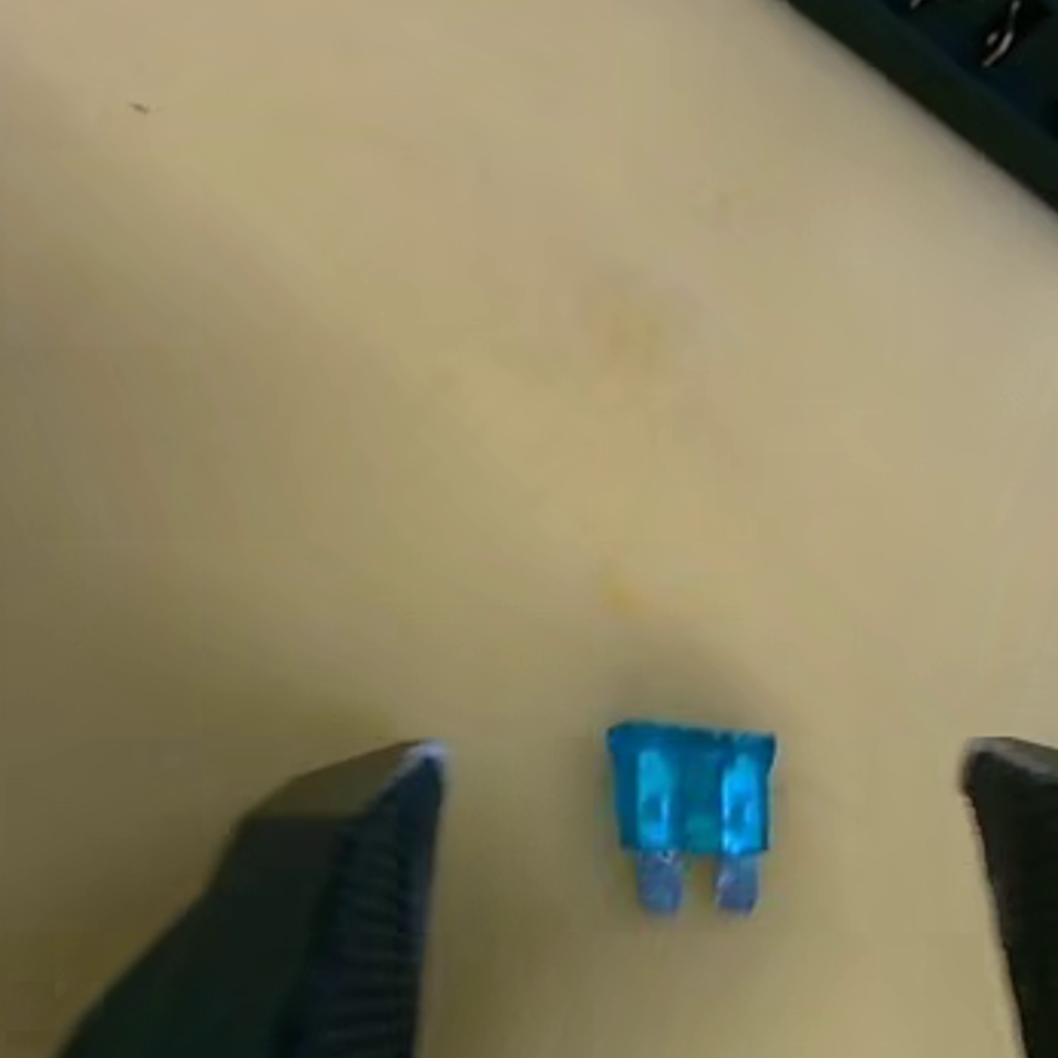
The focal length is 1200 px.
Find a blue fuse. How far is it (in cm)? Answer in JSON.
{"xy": [692, 787], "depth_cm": 11.3}
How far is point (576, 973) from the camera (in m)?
0.11
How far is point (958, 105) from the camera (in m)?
0.18
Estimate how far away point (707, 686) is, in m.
0.13
